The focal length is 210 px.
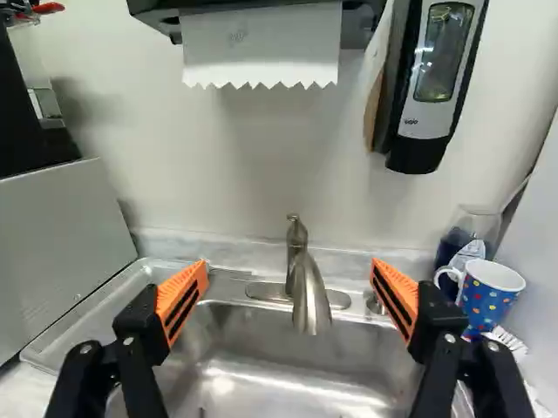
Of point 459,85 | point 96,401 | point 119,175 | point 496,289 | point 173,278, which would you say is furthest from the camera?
point 119,175

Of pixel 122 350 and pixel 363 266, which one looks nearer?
pixel 122 350

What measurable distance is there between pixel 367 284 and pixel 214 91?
0.582m

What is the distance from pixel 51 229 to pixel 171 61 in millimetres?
419

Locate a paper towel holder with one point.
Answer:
(261,3)

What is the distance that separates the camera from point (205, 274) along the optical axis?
0.608 ft

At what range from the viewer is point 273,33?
0.239 metres

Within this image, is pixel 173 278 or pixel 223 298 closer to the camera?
pixel 173 278

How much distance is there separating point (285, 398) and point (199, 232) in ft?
1.579

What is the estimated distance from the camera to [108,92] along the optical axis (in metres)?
0.481

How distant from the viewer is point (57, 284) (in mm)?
420

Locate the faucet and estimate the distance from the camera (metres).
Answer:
(309,292), 0.270 metres

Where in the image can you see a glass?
[466,235]

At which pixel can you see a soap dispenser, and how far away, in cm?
(436, 78), 30.0 cm

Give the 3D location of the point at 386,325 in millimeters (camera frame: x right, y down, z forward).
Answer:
(213, 227, 445)

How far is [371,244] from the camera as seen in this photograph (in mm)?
543

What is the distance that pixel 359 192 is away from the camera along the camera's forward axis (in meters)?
0.490

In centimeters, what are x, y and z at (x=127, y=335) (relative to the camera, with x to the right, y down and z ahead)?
(-8.0, 5.8, 10.3)

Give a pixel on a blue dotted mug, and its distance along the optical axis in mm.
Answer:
(490, 294), 353 mm

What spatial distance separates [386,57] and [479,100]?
0.187 m

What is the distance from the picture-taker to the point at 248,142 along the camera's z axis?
0.482 meters

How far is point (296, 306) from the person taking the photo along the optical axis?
270 mm
